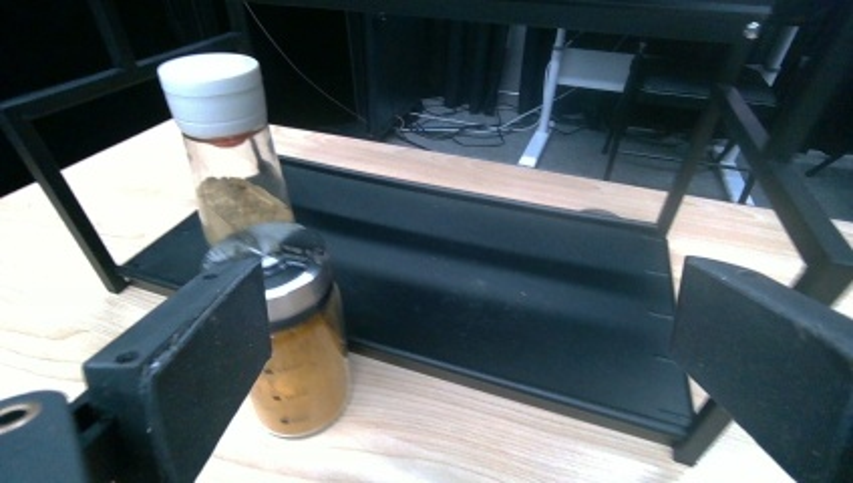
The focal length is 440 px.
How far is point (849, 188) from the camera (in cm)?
173.4
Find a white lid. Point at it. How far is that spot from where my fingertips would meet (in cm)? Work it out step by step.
Where the fingertips would meet: pixel (460, 267), depth ≈ 11.2 cm
White lid: pixel (212, 85), depth ≈ 24.0 cm
Ahead = object depth - fingertip depth = 24.0 - 11.2 = 12.8 cm
Right of the fingertips ≈ -12.7 cm
Down from the fingertips ≈ -9.3 cm
Distance = sqrt(ahead^2 + right^2 + down^2) = sqrt(12.8^2 + (-12.7)^2 + (-9.3)^2) = 20.3 cm
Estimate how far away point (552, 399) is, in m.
0.23
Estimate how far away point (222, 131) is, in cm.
25.7
